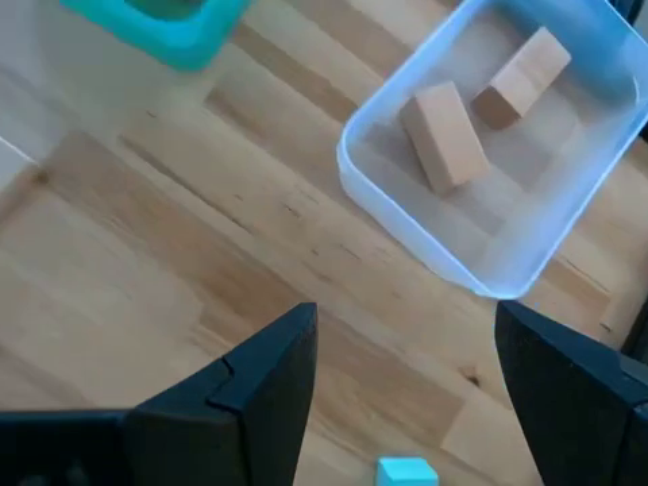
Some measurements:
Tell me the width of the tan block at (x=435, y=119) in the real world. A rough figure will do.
roughly 37 millimeters
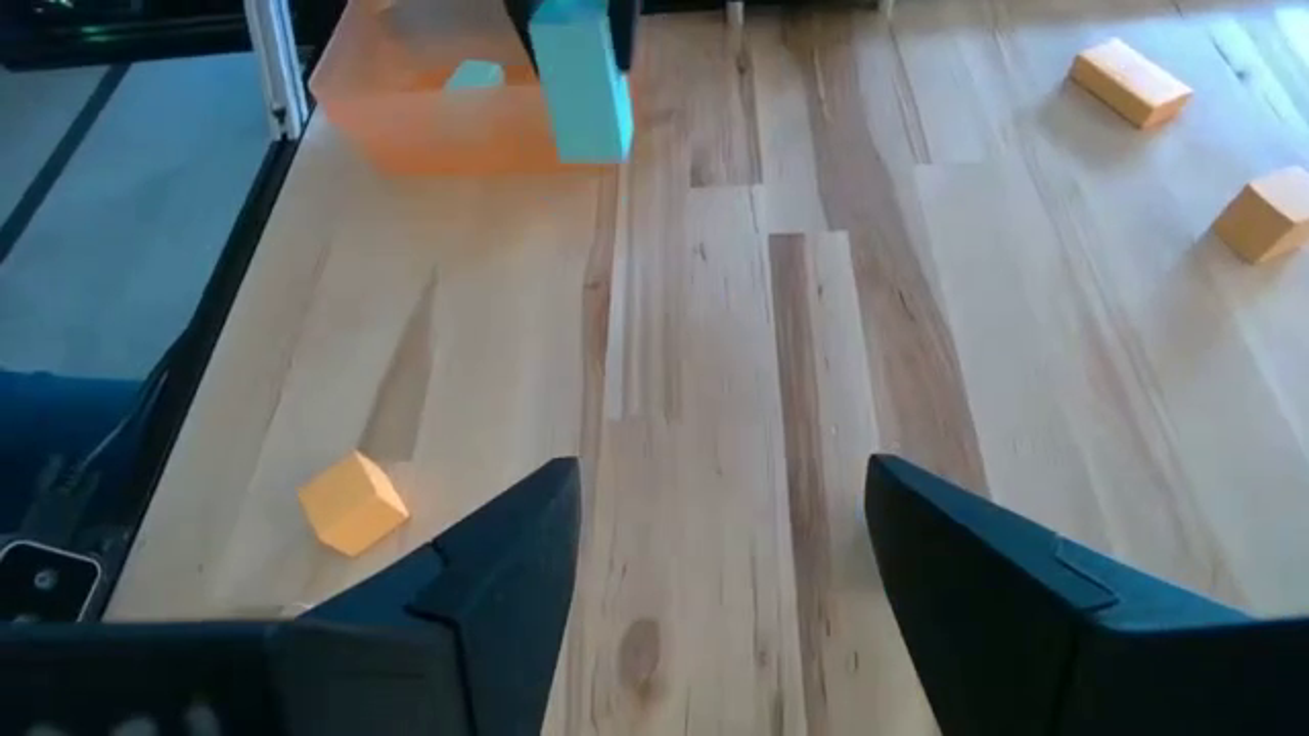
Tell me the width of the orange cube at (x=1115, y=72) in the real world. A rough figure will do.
roughly 36 millimeters
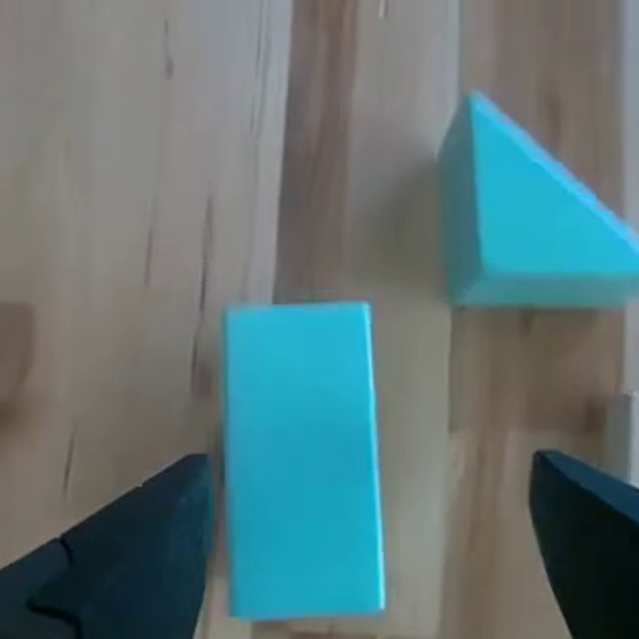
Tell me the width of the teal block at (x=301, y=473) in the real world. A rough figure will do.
roughly 29 millimeters
